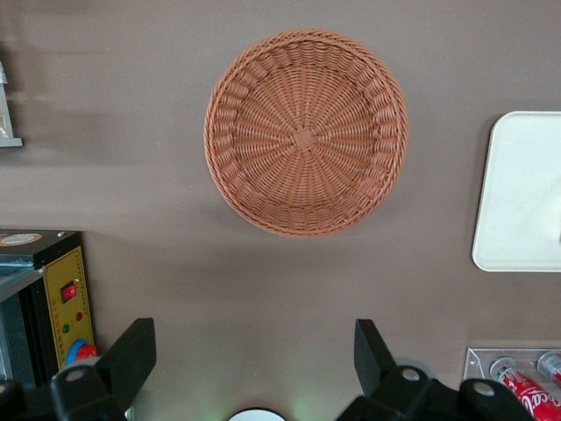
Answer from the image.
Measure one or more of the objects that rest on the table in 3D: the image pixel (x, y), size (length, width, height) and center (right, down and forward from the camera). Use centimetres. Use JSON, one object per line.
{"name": "round wicker basket", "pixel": [306, 132], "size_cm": [28.3, 28.0, 5.9], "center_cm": [3.8, -10.7, 51.6]}

